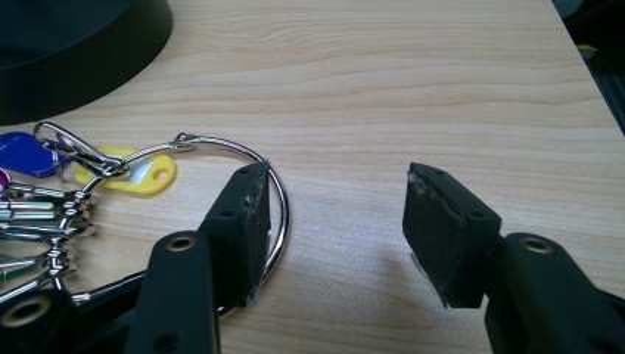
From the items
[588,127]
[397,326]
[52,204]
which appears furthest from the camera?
[588,127]

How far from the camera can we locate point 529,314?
2.12 inches

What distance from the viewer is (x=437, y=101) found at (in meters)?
0.161

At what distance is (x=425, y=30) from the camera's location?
0.642 feet

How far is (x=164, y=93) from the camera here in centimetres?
17.6

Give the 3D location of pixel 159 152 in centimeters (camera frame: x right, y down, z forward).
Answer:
(-7.1, -1.1, 14.9)

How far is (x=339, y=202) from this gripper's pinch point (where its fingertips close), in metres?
0.019

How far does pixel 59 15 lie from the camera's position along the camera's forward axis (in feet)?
0.742

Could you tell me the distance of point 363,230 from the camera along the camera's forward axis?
12.3 cm

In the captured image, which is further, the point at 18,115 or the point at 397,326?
the point at 18,115

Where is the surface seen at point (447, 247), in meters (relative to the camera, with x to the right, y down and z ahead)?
(0.032, 0.017, 0.075)

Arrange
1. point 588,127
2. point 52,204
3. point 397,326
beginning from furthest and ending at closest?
point 588,127
point 52,204
point 397,326

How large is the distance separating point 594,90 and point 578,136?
36mm

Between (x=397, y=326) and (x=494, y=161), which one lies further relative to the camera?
(x=494, y=161)

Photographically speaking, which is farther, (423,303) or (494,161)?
(494,161)

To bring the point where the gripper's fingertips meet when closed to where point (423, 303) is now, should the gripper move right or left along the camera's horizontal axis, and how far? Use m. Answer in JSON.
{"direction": "right", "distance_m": 0.029}

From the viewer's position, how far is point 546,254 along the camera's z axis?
0.063m

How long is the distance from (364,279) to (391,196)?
36 mm

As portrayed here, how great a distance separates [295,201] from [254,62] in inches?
3.85

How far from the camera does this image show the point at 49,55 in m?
0.150

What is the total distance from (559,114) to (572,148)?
0.069 ft

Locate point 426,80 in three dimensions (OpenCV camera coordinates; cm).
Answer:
(6.1, -5.1, 17.0)

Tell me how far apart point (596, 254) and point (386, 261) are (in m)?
0.074

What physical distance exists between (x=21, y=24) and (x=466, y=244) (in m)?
0.306

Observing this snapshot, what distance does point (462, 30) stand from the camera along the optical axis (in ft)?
0.635

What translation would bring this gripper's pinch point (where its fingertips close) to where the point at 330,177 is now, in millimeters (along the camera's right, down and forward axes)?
(-1, -6, 26)

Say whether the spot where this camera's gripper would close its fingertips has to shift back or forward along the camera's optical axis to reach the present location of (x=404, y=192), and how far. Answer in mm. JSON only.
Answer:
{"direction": "forward", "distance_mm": 20}
